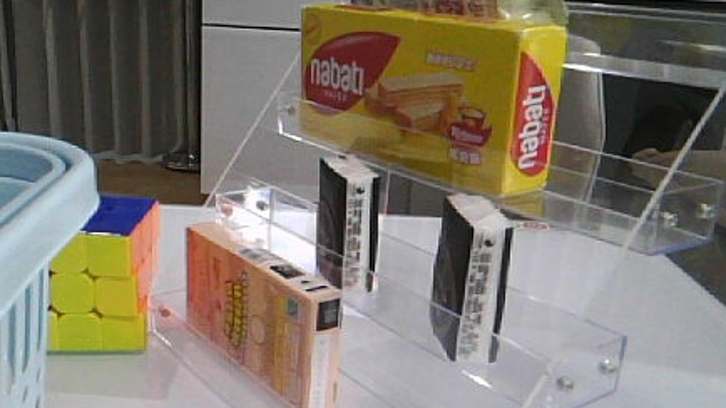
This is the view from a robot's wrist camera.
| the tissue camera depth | 40.9 cm |
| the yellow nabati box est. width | 9.1 cm |
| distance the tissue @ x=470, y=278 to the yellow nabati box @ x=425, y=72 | 14.0 cm |
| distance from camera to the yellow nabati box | 48.1 cm |
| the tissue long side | 8.3 cm |
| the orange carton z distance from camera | 51.4 cm |
